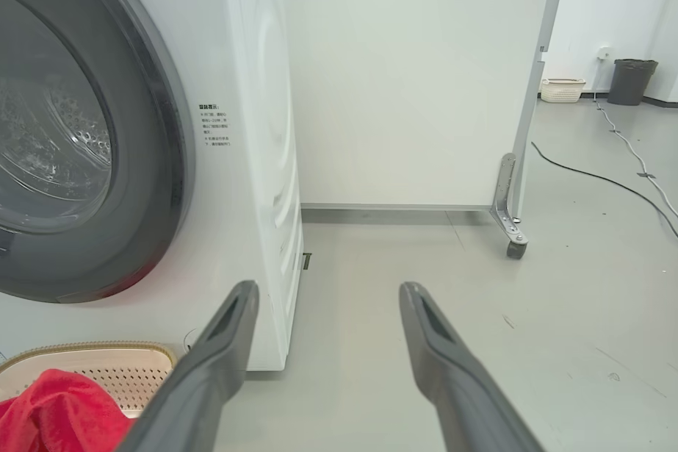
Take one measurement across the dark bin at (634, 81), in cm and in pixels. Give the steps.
Actual span ≈ 22.1 cm
Opposite edges: (612, 78), (647, 84)
Span in the image = √((647 − 612)² + (84 − 78)²) = 36 px
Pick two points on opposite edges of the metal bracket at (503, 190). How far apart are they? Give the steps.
Actual span ≈ 21.4 cm
Opposite edges: (500, 163), (511, 241)
Span in the image = √((511 − 500)² + (241 − 163)²) = 79 px
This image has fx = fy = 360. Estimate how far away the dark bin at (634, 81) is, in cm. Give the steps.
Depth = focal length × actual span ÷ span in the image = 360 × 22.1 ÷ 36 = 221.0 cm
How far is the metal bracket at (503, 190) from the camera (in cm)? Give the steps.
Depth = focal length × actual span ÷ span in the image = 360 × 21.4 ÷ 79 = 97.5 cm
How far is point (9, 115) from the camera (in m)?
0.446
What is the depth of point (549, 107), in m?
2.277
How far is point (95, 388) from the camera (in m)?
0.465
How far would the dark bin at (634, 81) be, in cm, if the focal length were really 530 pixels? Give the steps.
Depth = focal length × actual span ÷ span in the image = 530 × 22.1 ÷ 36 = 325.4 cm
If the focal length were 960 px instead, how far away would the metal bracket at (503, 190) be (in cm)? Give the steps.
Depth = focal length × actual span ÷ span in the image = 960 × 21.4 ÷ 79 = 260.1 cm
